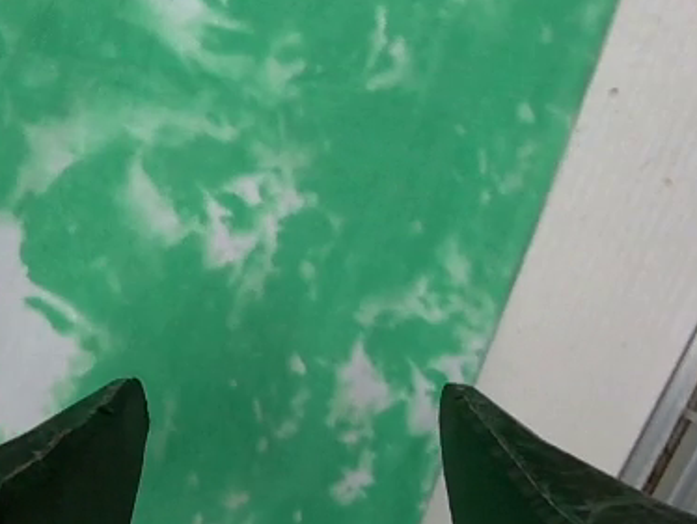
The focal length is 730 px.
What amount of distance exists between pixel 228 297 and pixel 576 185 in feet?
0.409

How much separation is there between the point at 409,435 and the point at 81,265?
0.124 metres

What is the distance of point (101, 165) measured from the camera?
219mm

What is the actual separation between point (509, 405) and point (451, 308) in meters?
0.045

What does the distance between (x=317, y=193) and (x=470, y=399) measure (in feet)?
0.385

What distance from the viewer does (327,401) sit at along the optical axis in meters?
0.249

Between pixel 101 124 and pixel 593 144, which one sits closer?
pixel 101 124

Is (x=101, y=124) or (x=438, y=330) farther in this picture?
(x=438, y=330)

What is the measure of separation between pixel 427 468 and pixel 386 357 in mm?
44

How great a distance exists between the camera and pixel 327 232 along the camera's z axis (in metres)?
0.238

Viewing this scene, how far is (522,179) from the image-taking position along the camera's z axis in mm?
249

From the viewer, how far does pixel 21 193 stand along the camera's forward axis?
0.216m

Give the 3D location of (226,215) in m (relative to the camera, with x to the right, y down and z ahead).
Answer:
(-0.039, -0.015, 0.232)

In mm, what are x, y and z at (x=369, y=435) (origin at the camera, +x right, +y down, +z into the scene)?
(7, 61, 254)

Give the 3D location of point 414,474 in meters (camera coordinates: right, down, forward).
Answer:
(0.023, 0.075, 0.256)

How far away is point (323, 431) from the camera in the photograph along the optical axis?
0.250m

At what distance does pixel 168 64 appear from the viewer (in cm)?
22.0

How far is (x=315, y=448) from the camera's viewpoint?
250 mm

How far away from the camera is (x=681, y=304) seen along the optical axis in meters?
0.272

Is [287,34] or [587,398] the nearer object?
[287,34]

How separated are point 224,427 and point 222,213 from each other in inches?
2.82
